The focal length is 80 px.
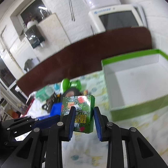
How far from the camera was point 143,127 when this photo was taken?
125mm

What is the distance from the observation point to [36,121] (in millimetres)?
107

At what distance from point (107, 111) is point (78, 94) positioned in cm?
10.7

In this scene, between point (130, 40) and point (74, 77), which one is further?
point (74, 77)

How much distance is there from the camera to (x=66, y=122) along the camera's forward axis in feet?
0.261

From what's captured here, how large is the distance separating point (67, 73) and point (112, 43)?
231mm

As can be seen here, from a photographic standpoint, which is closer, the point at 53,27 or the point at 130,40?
the point at 130,40

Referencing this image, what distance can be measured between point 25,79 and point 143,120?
1.951 feet

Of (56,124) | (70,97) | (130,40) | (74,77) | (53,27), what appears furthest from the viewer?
(53,27)

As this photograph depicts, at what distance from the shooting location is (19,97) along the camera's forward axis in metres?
1.689

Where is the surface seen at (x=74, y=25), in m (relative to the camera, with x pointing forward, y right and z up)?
(0.626, -0.093, 0.577)

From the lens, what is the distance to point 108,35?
0.236m

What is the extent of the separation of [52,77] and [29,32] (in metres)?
0.692

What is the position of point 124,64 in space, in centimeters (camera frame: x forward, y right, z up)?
(28.3, 16.2, 7.8)

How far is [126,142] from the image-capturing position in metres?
0.056

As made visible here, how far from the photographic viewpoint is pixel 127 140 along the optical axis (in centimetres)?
5.7

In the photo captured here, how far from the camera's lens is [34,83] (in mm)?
421
